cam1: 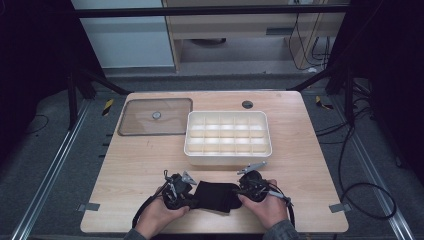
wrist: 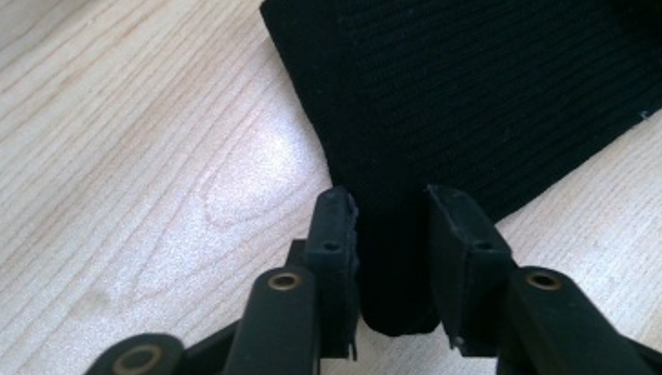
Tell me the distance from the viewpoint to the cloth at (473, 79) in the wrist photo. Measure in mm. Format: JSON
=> {"answer_mm": 104}
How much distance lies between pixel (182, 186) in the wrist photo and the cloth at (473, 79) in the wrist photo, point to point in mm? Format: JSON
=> {"answer_mm": 85}
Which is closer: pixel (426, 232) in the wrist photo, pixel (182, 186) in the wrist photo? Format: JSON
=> {"answer": "pixel (426, 232) in the wrist photo"}
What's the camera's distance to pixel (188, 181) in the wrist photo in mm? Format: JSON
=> {"answer_mm": 114}
